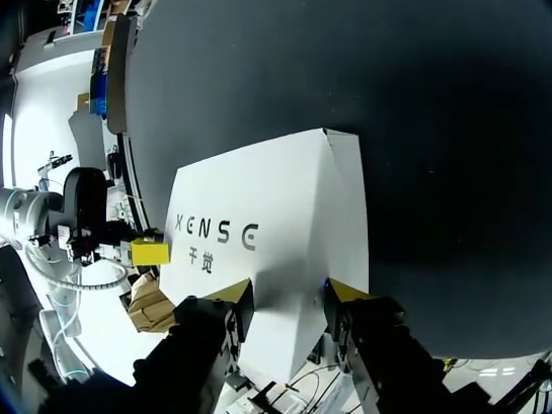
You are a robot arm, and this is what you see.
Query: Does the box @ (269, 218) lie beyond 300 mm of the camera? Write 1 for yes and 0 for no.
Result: 0
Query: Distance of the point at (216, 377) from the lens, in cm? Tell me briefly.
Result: Along the camera's viewing axis, the point at (216, 377) is 5.0 cm out.
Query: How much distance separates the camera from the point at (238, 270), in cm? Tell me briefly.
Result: Along the camera's viewing axis, the point at (238, 270) is 12.7 cm out.
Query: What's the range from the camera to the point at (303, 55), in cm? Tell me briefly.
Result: The point at (303, 55) lies at roughly 13.1 cm from the camera.
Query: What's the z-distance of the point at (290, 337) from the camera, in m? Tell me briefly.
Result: From where the picture was taken, the point at (290, 337) is about 0.095 m away.
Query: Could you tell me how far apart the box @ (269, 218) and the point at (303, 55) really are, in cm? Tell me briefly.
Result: Taking depth into account, the box @ (269, 218) and the point at (303, 55) are 12.4 cm apart.
